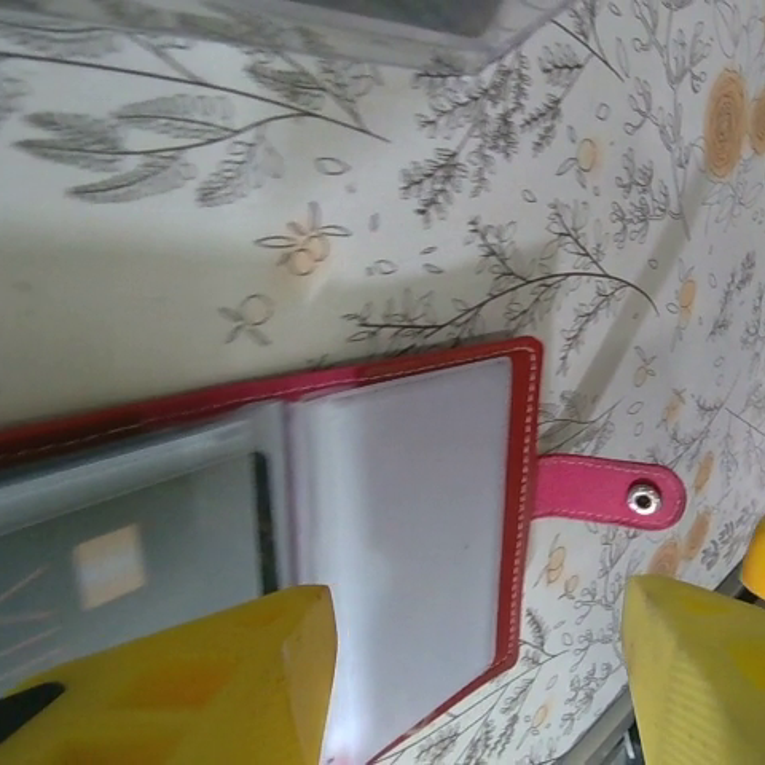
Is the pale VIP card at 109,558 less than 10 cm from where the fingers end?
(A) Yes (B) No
A
